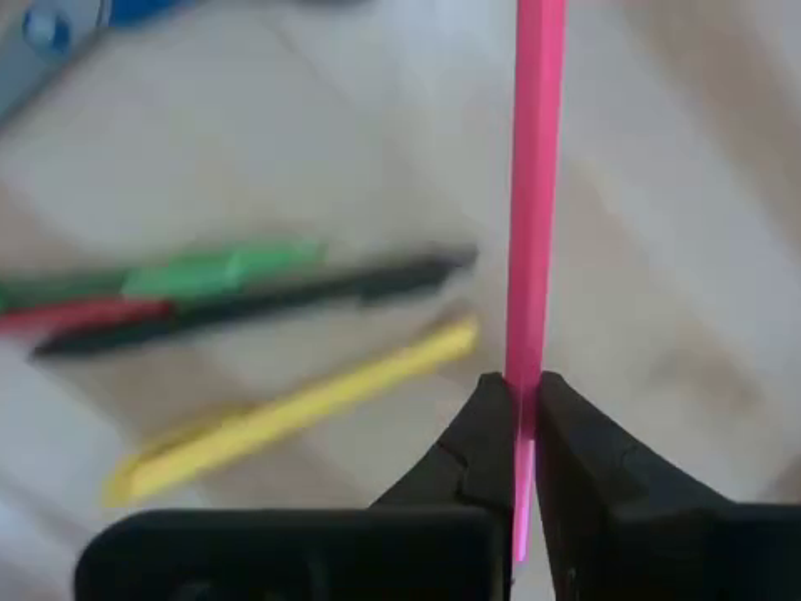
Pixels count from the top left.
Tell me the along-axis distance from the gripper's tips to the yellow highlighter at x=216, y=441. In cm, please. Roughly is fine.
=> 6 centimeters
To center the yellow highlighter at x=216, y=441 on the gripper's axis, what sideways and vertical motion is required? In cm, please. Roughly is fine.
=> 10 centimeters to the left, 5 centimeters down
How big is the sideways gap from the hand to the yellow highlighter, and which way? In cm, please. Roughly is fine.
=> 10 centimeters to the left
